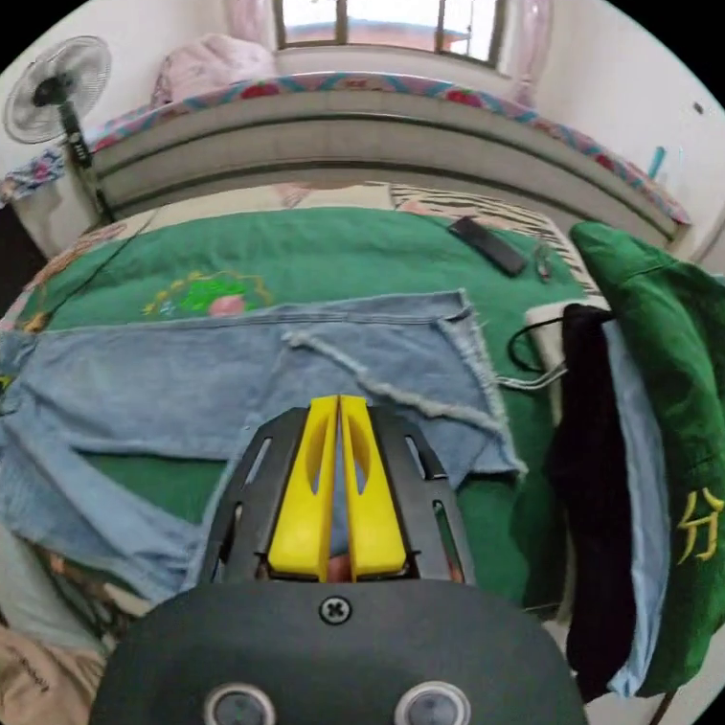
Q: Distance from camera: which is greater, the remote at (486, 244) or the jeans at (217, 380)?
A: The remote.
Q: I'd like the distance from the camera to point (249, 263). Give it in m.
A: 0.576 m.
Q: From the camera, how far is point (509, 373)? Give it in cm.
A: 44.9 cm.
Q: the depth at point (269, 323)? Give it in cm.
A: 46.9 cm.
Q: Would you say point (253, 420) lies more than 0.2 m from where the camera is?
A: Yes.
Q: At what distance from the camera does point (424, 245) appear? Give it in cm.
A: 61.3 cm.
